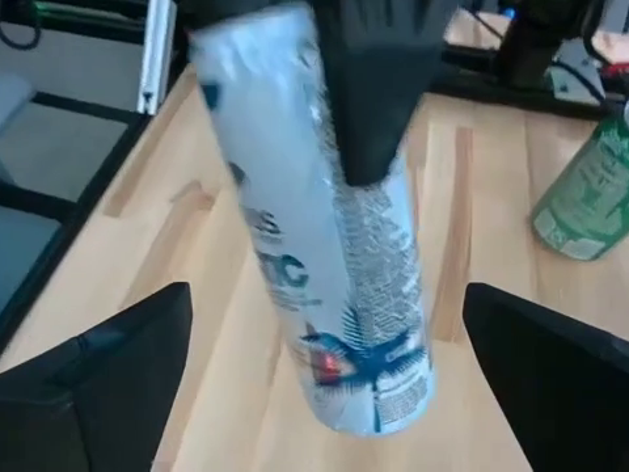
Report the distance the silver can at <333, 249> lies ahead of the fingertips along the gripper's heading. Measure in centimeters.
Approximately 2.2 cm.
wrist cam: the silver can at <333, 249> above or below the jaws' center line, how far
Measure in centimeters.
0.5 cm up in the tool frame.
